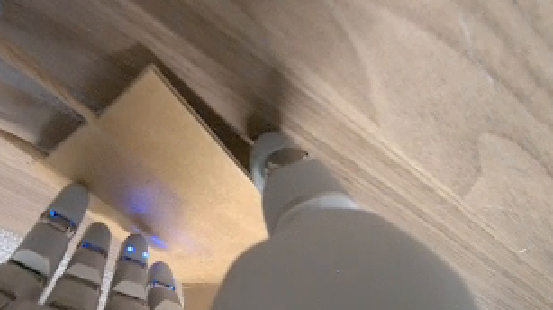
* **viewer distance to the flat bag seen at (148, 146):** 147 mm
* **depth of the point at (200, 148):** 148 mm
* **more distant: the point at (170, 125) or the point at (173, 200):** the point at (173, 200)
